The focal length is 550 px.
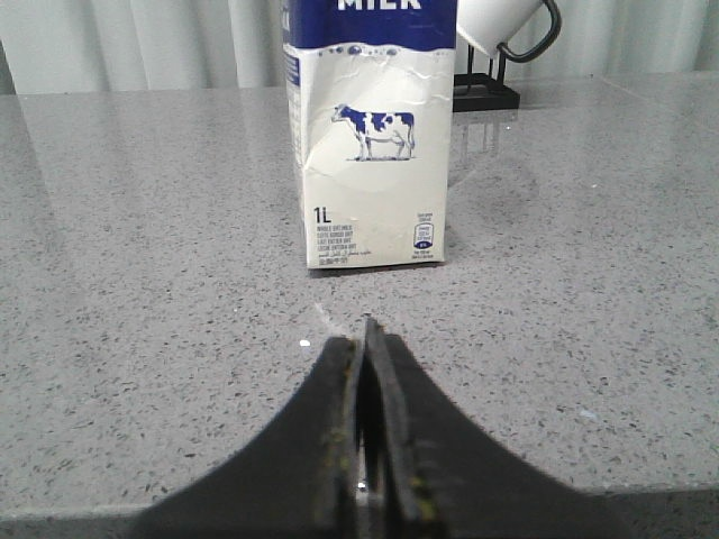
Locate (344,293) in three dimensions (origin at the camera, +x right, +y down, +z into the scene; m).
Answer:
(-0.008, 0.024, 0.273)

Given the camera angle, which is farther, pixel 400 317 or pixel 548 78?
pixel 548 78

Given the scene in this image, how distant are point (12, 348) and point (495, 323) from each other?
212mm

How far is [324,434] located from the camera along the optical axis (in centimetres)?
7.7

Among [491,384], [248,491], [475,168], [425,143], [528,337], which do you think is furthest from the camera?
[475,168]

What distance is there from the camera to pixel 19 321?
0.851ft

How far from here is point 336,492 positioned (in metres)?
0.06

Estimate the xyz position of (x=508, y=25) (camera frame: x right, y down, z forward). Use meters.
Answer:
(0.141, -0.209, 0.527)

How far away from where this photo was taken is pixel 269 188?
0.41 m

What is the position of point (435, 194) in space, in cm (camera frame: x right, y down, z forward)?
(3.7, -2.5, 27.2)

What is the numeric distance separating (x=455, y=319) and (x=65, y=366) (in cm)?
16.7

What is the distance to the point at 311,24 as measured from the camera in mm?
232

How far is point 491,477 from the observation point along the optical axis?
0.216ft

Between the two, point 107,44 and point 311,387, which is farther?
point 107,44

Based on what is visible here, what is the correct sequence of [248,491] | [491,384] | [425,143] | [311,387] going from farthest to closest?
[425,143] > [491,384] > [311,387] > [248,491]

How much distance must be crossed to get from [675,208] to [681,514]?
232mm

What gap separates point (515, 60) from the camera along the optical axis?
21.41 inches

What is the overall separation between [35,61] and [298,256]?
59.3 cm

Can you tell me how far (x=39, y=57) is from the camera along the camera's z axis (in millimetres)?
700

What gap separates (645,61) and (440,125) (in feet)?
2.09

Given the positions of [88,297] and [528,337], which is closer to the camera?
[528,337]

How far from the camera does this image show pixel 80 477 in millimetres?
180

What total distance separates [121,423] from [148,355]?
0.127 feet
